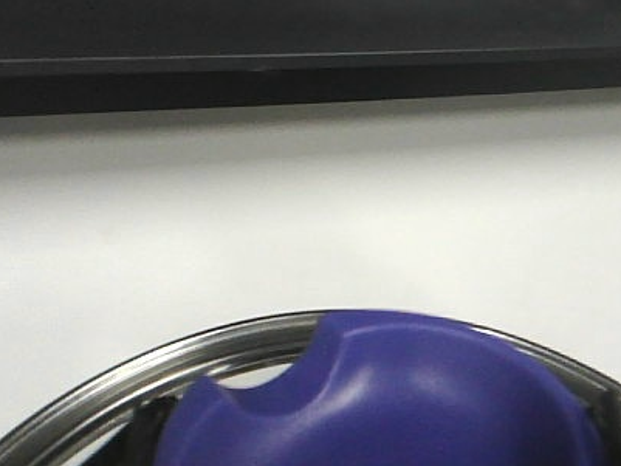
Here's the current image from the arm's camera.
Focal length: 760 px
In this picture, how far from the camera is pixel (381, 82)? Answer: about 342 mm
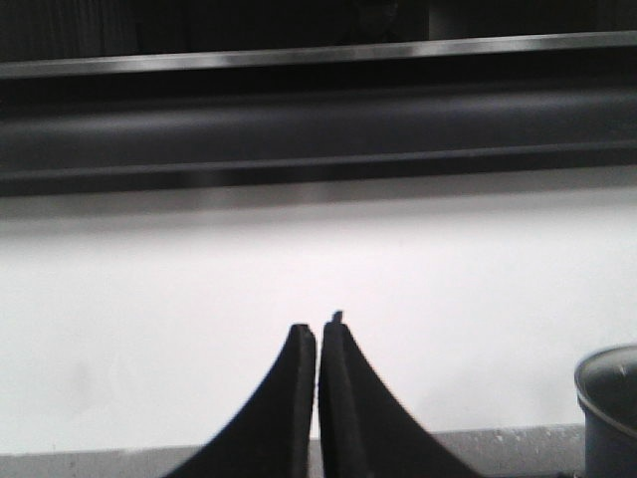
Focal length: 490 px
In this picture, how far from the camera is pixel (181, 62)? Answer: about 484 mm
